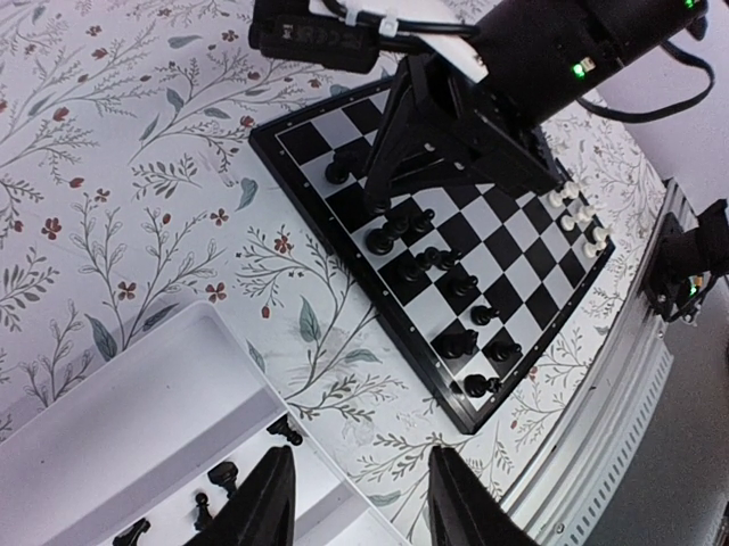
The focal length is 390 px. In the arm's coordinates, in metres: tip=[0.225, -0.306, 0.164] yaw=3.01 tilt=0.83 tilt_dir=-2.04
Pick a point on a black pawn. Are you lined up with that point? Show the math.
Black pawn: pixel (203, 512)
Spot straight below the gripper: (282, 422)
Error right in the picture ≈ -0.050 m
Error up in the picture ≈ -0.062 m
Picture right, in the arm's axes = (cos(yaw), sin(yaw)) = (cos(3.01), sin(3.01)) = (-0.991, 0.131)
Picture up, in the arm's axes = (-sin(yaw), cos(yaw)) = (-0.131, -0.991)
Move = error right × picture right + error up × picture up = -0.050 × (-0.991, 0.131) + (-0.062) × (-0.131, -0.991) = (0.058, 0.055) m
New position = tip + move = (0.225, -0.306) + (0.058, 0.055) = (0.283, -0.251) m
Length of the move = √(0.058² + 0.055²) = 0.080 m
Lined up (within 0.02 m)? 0.080 ≥ 0.02, so no
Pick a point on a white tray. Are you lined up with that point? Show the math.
White tray: pixel (122, 452)
Spot straight below the gripper: (282, 422)
Error right in the picture ≈ -0.103 m
Error up in the picture ≈ -0.029 m
Picture right, in the arm's axes = (cos(yaw), sin(yaw)) = (cos(3.01), sin(3.01)) = (-0.991, 0.131)
Picture up, in the arm's axes = (-sin(yaw), cos(yaw)) = (-0.131, -0.991)
Move = error right × picture right + error up × picture up = -0.103 × (-0.991, 0.131) + (-0.029) × (-0.131, -0.991) = (0.106, 0.015) m
New position = tip + move = (0.225, -0.306) + (0.106, 0.015) = (0.331, -0.291) m
Length of the move = √(0.106² + 0.015²) = 0.107 m
Lined up (within 0.02 m)? 0.107 ≥ 0.02, so no
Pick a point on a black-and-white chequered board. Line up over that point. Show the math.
Black-and-white chequered board: pixel (530, 264)
Spot straight below the gripper: (282, 422)
Error right in the picture ≈ 0.206 m
Error up in the picture ≈ 0.123 m
Picture right, in the arm's axes = (cos(yaw), sin(yaw)) = (cos(3.01), sin(3.01)) = (-0.991, 0.131)
Picture up, in the arm's axes = (-sin(yaw), cos(yaw)) = (-0.131, -0.991)
Move = error right × picture right + error up × picture up = 0.206 × (-0.991, 0.131) + 0.123 × (-0.131, -0.991) = (-0.220, -0.095) m
New position = tip + move = (0.225, -0.306) + (-0.220, -0.095) = (0.005, -0.401) m
Length of the move = √((-0.220)² + (-0.095)²) = 0.240 m
Lined up to begin with (within 0.02 m)? 0.240 ≥ 0.02, so no
